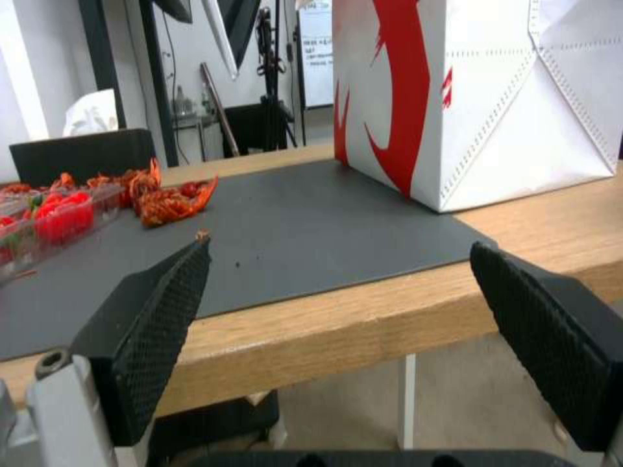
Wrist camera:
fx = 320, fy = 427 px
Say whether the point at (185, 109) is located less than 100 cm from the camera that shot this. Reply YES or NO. NO
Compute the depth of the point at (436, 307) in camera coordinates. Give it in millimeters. about 167 mm
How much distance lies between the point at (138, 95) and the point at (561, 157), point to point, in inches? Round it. about 45 in
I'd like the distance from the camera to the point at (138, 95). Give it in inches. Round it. about 41 in
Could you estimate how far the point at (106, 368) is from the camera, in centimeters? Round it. about 7 cm
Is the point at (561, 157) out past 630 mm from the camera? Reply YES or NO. NO
